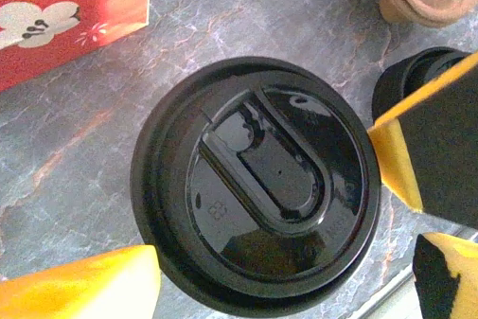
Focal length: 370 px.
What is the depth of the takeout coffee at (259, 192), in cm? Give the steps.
True span ≈ 9.0 cm
Endpoints: (187, 76), (325, 298)
Apparent span = √((325 - 187)² + (298 - 76)²) = 261 px
Depth = focal length · true span / apparent span = 370 · 9.0 / 261 = 12.8 cm
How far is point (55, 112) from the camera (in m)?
0.21
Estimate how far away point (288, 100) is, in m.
0.13
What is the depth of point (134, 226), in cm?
21.2
